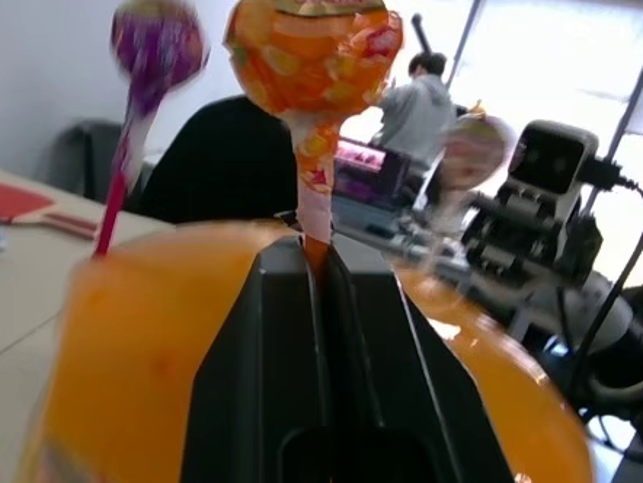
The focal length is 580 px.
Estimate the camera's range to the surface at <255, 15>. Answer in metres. Approx. 0.101 m
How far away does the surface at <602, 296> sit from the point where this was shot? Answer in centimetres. Approx. 42.4 cm
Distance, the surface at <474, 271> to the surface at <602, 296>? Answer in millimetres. Approx. 98 mm
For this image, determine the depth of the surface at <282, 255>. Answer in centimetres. Approx. 8.8 cm
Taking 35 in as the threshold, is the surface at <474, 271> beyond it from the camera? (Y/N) N
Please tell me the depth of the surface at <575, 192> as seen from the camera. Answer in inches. Approx. 14.9 in
